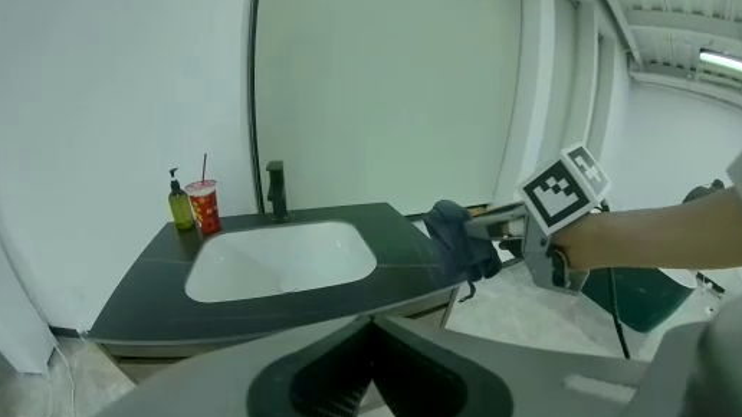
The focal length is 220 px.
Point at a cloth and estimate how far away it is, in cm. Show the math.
Position in the image: (459, 236)
Edge pixels: (431, 209), (484, 278)
Apparent size = sqrt((484 - 431)^2 + (278 - 209)^2) = 87 px
Actual size: about 13.4 cm
Depth = focal length * actual size / apparent size = 220 * 13.4 / 87 = 33.9 cm
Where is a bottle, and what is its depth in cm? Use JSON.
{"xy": [176, 204], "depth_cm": 49.8}
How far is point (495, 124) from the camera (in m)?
1.210
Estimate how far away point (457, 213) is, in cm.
31.2
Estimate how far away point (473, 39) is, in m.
0.920
